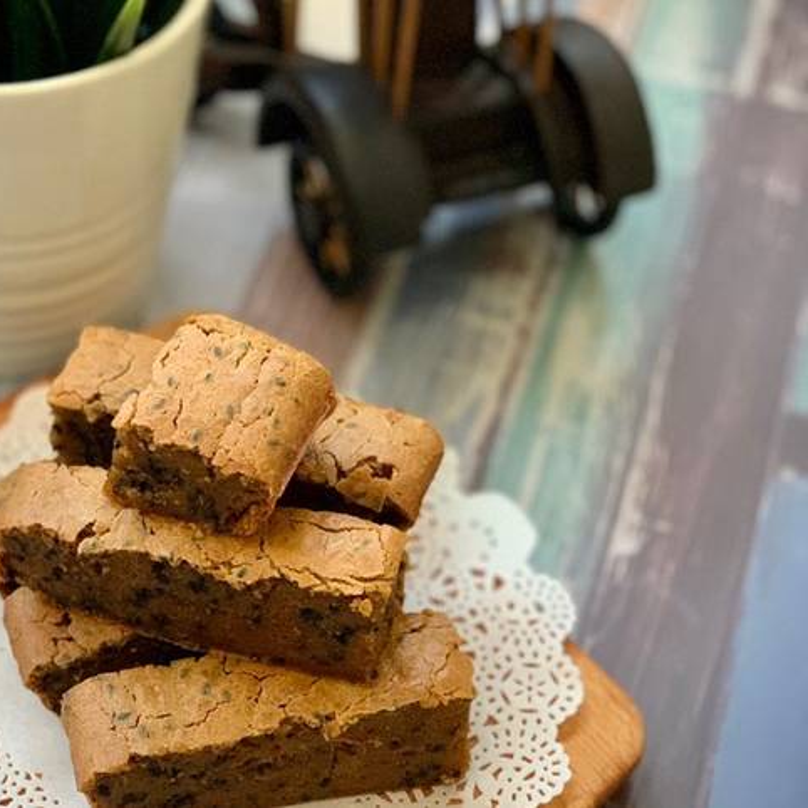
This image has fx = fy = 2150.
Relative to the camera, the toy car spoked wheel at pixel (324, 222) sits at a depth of 0.655 m.
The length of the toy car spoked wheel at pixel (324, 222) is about 0.048 m.
